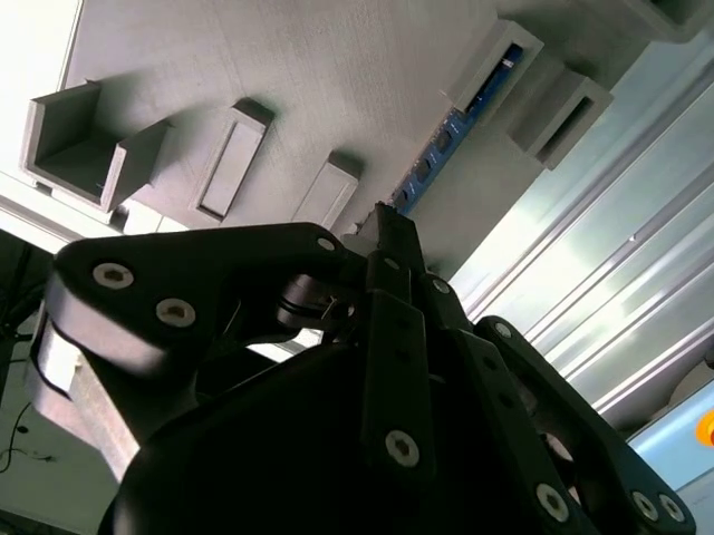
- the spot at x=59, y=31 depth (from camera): 7.5in.
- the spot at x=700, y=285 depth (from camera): 9.4in.
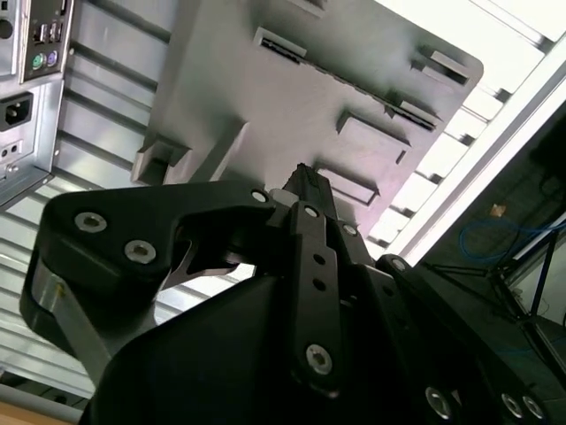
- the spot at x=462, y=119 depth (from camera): 10.8in.
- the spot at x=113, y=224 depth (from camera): 3.1in.
